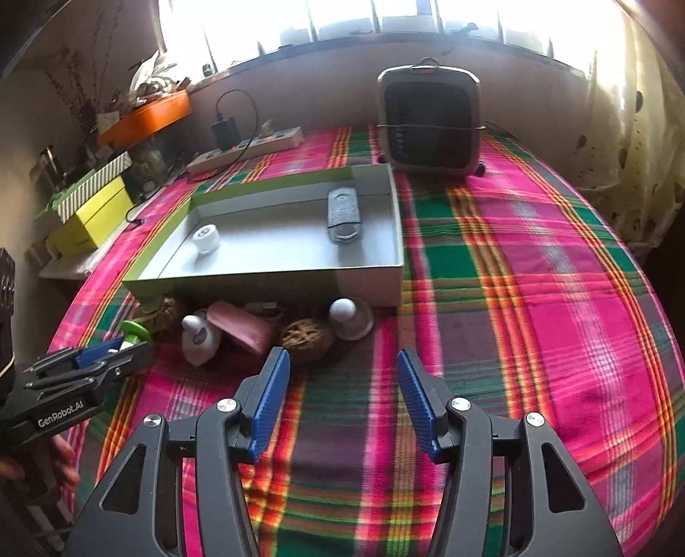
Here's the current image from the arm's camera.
sensor-to-spot at (349, 400) distance: 5 in.
sensor-to-walnut located at (306, 336) distance: 5 in.
sensor-to-spot at (396, 303) distance: 6 in.
sensor-to-spot at (444, 411) distance: 3 in.
sensor-to-spot at (323, 343) distance: 5 in.
sensor-to-spot at (516, 226) distance: 8 in.
